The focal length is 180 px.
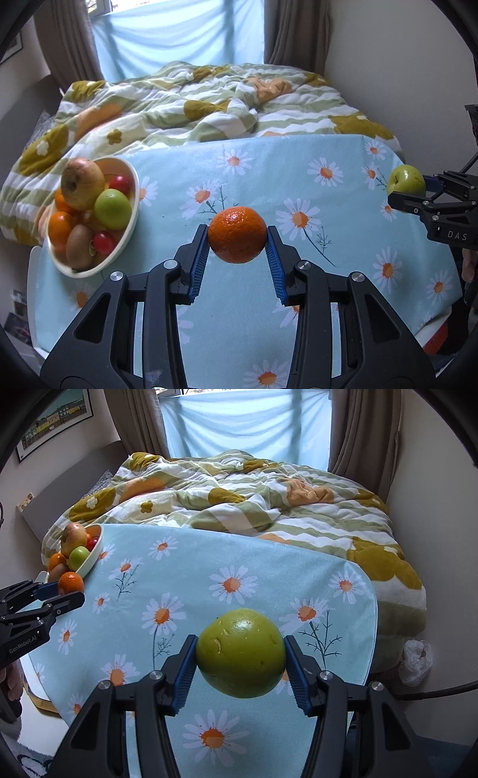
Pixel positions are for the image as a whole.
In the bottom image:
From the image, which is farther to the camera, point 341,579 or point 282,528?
point 282,528

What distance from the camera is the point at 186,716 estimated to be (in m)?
0.151

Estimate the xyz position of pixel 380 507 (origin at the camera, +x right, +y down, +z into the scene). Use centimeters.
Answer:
(68.2, -41.2, 61.7)

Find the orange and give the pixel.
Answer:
(70, 582)

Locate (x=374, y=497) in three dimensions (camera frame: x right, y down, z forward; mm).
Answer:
(703, -501, 668)

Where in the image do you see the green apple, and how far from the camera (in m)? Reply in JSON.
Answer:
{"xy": [240, 653], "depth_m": 0.090}

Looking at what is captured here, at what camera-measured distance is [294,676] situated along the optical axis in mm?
86

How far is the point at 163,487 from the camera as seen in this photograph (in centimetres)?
78.5

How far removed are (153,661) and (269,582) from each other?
17.2 centimetres

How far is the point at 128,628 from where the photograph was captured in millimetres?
210

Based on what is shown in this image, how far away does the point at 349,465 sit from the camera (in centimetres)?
81.4

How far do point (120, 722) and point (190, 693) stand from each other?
0.401 feet

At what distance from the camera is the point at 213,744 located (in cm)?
13.5

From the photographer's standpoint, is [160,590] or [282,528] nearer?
[160,590]

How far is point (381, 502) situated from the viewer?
653 millimetres

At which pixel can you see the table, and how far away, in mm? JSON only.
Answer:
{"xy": [269, 556], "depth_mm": 257}

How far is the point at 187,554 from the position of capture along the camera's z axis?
27.1 centimetres

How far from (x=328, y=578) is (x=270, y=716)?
0.606ft

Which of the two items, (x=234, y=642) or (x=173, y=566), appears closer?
(x=234, y=642)

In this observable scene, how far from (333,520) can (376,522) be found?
0.179 metres
